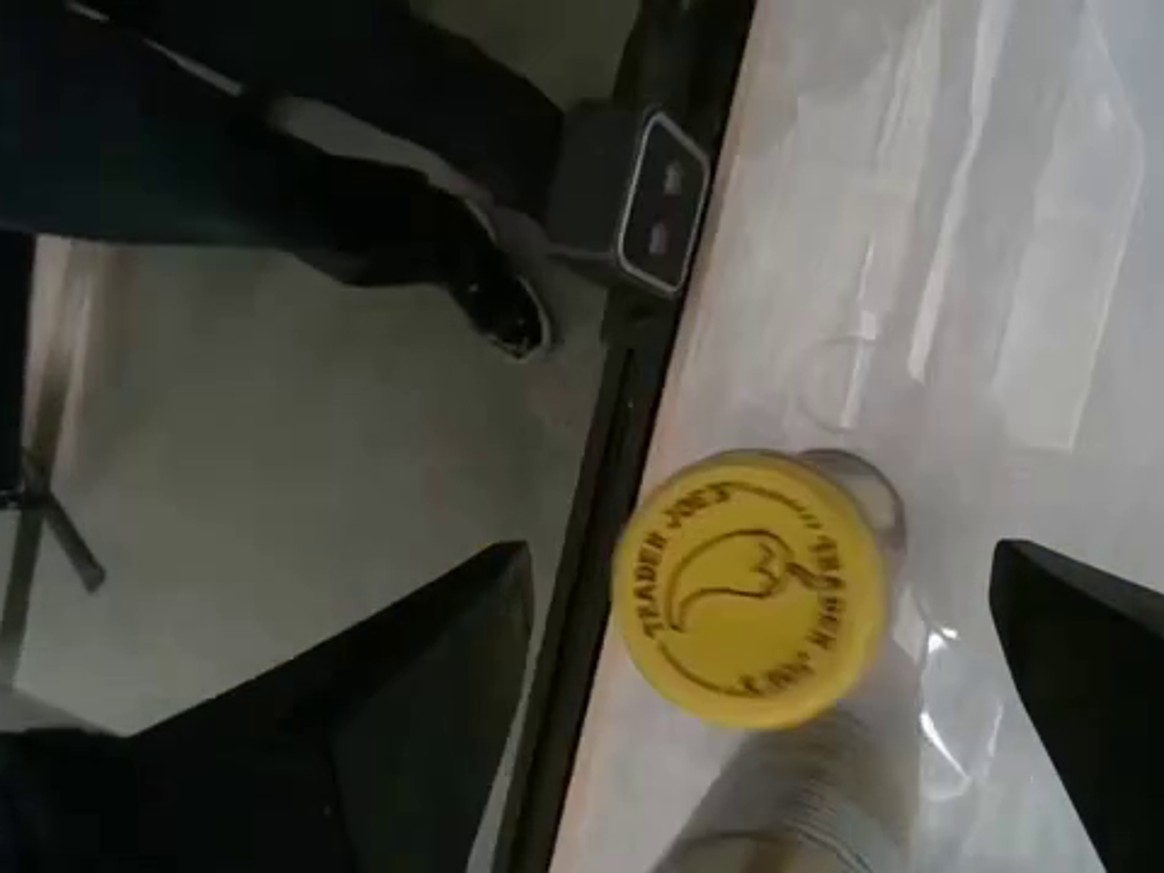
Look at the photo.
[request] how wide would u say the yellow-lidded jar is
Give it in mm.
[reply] 48 mm.
